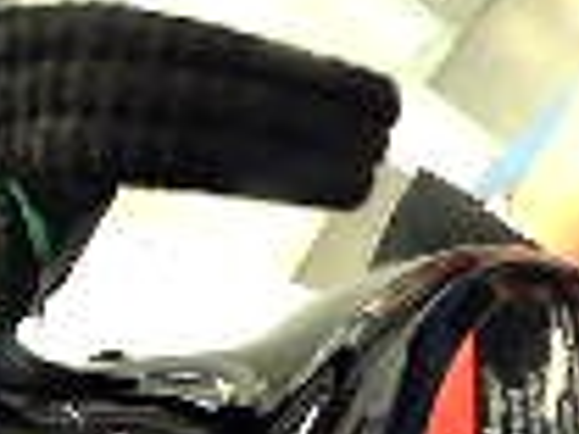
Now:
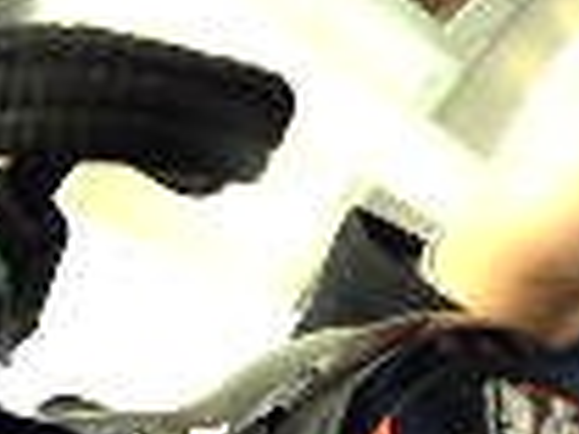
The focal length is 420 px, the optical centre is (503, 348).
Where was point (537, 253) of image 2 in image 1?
out of view
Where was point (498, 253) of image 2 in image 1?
[566, 209]
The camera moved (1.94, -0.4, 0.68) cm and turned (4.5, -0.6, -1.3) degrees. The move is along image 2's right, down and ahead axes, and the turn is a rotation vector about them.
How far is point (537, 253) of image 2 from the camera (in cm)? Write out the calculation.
In image 1: out of view, so can't triangulate
Estimated depth ~ 9.8 cm
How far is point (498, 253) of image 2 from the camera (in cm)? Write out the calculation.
In image 1: (566, 209)
Lens distortion: small
Corrected for the turn = (566, 209) rotated by (-4.5, 0.6, 1.3) degrees = (572, 246)
Disparity in x = 572 - 498 = 74 px
Pixels from centre = 572 - 503 = 69 px
Depth = (focal length * move right - pixels from centre * move ahead) / disparity = (420 * 1.94 - 69 * 0.68) / 74 = (814.8 - 46.92) / 74 = 767.88 / 74 = 10.4 cm
